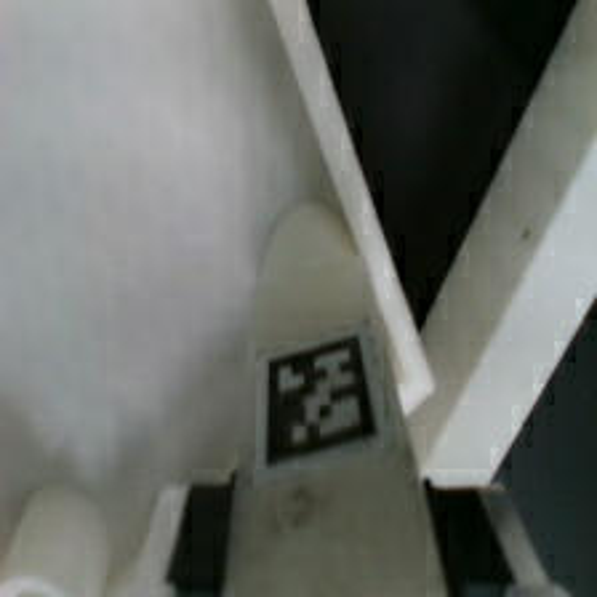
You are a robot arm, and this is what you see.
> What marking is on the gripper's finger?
It has a square black-and-white marker with a blocky pattern, like a fiducial tag.
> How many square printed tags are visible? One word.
One
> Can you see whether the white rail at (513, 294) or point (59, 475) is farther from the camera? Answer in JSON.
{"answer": "point (59, 475)"}
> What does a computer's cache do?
It keeps frequently used data close at hand so it can be accessed faster.
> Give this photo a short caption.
Tagged gripper finger beside white boards
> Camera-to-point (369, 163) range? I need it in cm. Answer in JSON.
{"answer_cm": 13.4}
